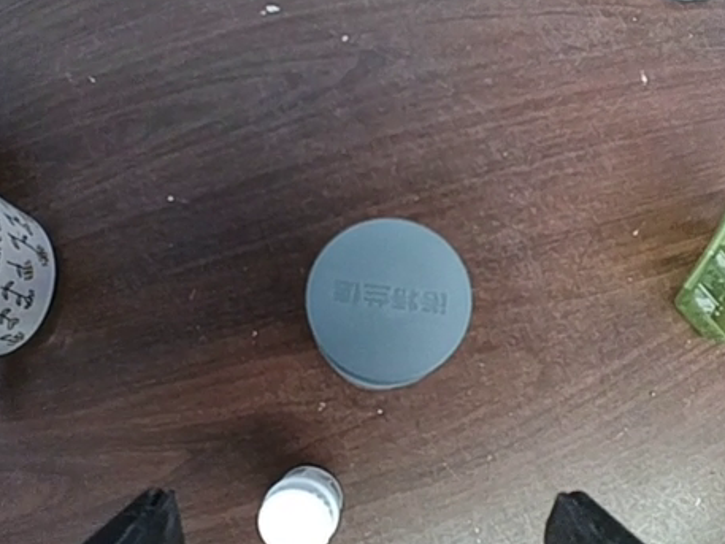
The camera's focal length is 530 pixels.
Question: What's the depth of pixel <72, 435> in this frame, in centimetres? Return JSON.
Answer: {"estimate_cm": 25.2}

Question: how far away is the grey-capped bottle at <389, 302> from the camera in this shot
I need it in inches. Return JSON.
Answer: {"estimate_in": 6.4}

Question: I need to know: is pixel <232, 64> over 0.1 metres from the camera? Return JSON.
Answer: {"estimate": true}

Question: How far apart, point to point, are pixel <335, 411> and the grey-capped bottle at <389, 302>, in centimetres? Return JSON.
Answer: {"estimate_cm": 11.6}

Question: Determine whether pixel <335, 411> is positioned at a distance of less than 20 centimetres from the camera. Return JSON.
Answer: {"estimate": false}

